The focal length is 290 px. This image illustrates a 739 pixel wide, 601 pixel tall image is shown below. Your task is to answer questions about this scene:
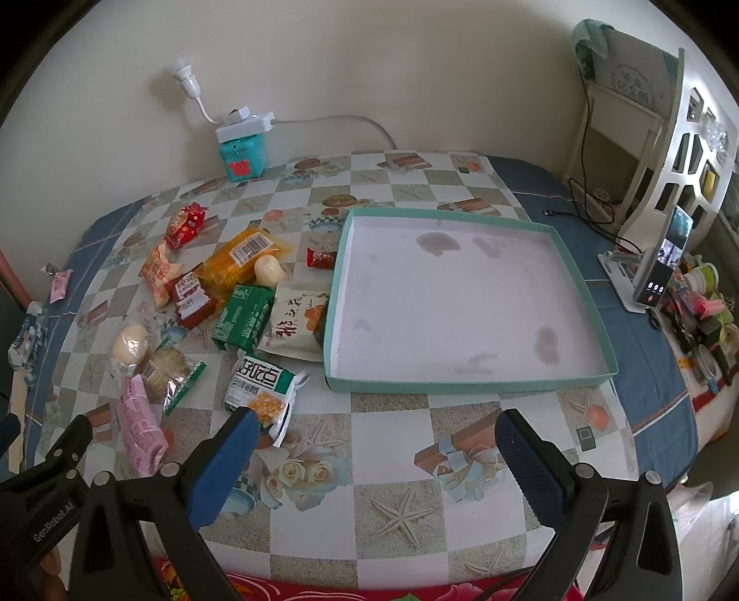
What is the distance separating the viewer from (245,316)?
257 mm

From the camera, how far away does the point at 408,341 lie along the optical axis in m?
0.266

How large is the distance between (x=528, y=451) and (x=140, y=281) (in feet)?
1.625

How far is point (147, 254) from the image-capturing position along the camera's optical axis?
36.3 cm

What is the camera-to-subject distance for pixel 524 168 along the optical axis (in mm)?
507

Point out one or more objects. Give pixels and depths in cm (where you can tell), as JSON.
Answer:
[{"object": "white power strip", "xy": [244, 127], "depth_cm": 38.5}, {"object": "dark green box", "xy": [243, 317], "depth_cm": 25.6}, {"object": "orange pack", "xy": [243, 259], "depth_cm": 28.5}, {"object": "shallow teal tray", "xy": [573, 278], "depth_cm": 29.5}, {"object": "stand", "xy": [622, 280]}]

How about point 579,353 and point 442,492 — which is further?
point 579,353

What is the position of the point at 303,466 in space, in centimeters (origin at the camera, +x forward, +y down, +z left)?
(20.2, 11.2, 5.7)

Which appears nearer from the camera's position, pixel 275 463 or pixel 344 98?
pixel 275 463

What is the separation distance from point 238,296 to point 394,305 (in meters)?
0.163

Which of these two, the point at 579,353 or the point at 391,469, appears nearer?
the point at 391,469

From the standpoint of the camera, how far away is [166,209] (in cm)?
44.4

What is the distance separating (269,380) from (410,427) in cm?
12.1

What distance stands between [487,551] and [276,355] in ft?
0.834

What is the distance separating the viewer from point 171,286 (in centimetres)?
28.5

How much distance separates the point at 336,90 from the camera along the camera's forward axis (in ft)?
1.325

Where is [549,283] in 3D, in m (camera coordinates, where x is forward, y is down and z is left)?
(0.309, -0.054, -0.221)

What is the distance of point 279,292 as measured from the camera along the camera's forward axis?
28.6cm
